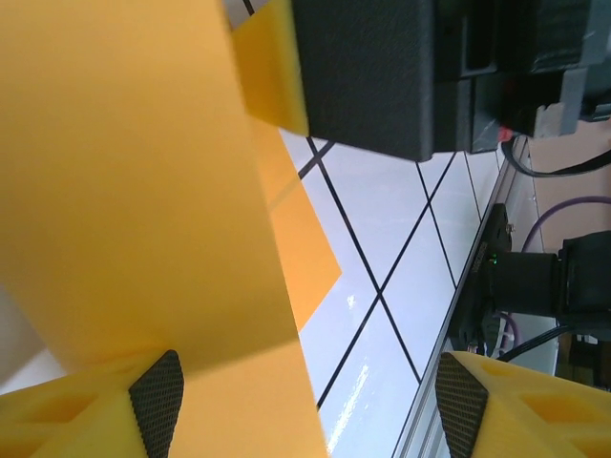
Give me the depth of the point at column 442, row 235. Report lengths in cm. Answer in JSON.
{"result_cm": 32.2}
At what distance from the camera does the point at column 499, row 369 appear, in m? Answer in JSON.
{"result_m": 0.078}
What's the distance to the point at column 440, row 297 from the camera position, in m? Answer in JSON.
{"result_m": 0.319}
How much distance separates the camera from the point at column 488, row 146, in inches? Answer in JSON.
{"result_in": 4.5}
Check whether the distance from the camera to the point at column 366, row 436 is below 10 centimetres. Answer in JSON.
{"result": false}
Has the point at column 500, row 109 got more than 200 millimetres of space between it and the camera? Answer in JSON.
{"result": false}
